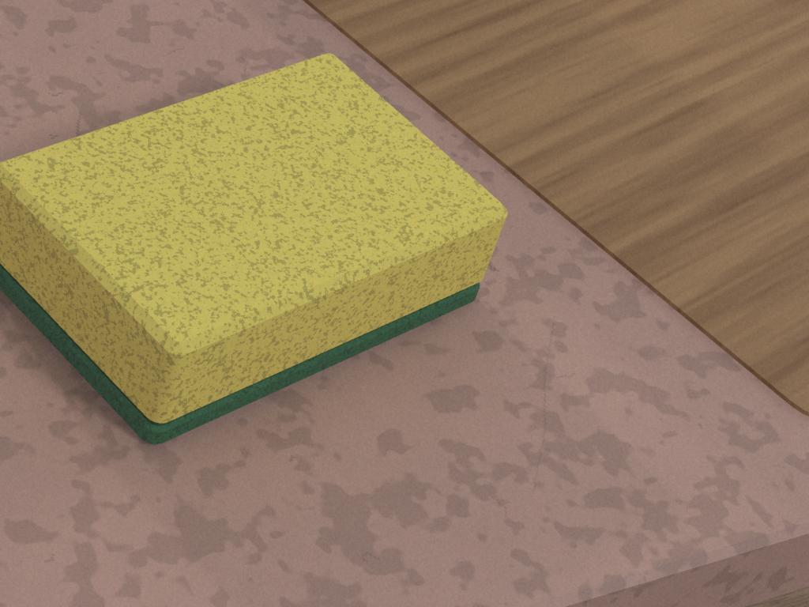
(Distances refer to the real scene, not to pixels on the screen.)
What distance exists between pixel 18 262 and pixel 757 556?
0.19m

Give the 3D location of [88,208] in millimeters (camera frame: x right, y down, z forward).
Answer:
(-72, -22, 516)

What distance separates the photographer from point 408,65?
64.4 cm

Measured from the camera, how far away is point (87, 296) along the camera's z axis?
508 millimetres

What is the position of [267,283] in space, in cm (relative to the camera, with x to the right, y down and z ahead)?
(-3.1, -0.5, 51.4)

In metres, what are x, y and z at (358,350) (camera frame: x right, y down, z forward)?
(-0.011, 0.011, 0.549)

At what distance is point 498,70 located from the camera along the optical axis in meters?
0.65

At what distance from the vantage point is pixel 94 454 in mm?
505

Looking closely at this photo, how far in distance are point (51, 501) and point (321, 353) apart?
0.08m

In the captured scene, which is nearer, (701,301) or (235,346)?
(235,346)

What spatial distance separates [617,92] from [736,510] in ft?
0.53

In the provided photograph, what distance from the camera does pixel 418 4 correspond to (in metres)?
0.67

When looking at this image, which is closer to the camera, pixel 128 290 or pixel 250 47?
pixel 128 290

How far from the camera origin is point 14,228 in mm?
521

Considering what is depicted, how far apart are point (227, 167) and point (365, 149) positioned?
0.04 meters

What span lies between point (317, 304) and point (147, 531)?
6.7 centimetres

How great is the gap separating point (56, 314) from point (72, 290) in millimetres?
11

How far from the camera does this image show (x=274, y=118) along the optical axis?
55.9cm

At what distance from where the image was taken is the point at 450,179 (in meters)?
0.56

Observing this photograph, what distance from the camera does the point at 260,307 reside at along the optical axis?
0.51 metres
